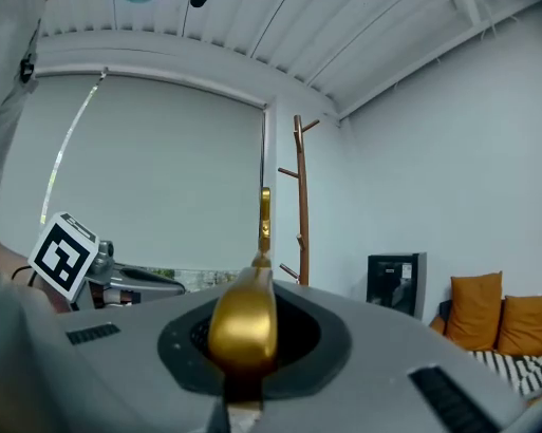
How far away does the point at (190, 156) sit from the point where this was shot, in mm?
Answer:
approx. 1145 mm
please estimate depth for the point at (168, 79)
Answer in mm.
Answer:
approx. 1040 mm
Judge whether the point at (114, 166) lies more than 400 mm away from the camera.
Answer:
yep
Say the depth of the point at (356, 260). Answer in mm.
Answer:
approx. 1633 mm
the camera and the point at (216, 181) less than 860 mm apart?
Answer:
nope
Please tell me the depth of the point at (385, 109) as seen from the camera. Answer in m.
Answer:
approx. 1.356 m
